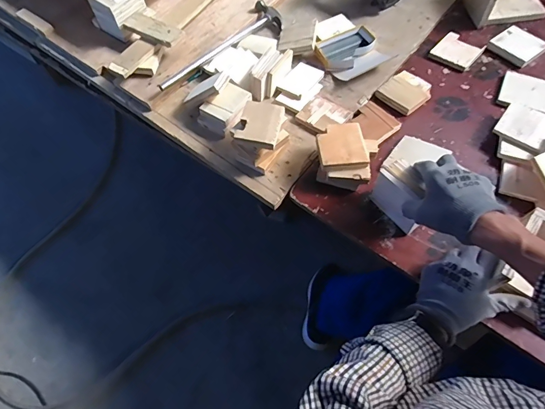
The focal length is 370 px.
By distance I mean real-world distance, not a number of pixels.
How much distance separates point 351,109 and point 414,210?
0.315 meters

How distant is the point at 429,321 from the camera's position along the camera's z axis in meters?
0.514

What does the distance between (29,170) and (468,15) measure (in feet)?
5.244

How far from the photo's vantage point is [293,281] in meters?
1.306

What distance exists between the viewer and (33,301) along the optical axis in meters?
1.174

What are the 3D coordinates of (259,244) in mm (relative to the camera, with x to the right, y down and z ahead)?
(-51, 146, 1348)

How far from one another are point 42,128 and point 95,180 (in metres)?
0.327

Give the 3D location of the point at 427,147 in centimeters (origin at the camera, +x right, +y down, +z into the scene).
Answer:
(28.7, -10.7, 70.5)

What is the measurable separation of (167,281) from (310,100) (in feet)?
2.812

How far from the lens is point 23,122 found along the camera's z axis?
4.937 ft

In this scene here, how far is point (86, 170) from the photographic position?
4.837 ft

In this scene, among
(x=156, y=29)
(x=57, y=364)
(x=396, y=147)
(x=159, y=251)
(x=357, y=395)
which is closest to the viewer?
(x=357, y=395)

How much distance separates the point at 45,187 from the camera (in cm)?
144.1

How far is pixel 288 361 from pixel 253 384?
0.391 feet

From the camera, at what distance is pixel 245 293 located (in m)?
1.274

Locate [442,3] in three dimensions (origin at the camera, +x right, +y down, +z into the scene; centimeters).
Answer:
(41.5, -49.3, 92.8)

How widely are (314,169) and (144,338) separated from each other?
2.902ft

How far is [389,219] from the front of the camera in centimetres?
64.8

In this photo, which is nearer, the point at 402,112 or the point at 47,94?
the point at 402,112

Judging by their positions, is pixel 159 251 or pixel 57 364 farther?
pixel 159 251

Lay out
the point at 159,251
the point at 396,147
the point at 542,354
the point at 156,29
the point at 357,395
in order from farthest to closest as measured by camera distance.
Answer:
the point at 159,251
the point at 156,29
the point at 396,147
the point at 542,354
the point at 357,395

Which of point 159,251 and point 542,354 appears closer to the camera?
point 542,354

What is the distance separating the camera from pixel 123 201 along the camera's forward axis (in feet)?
4.896
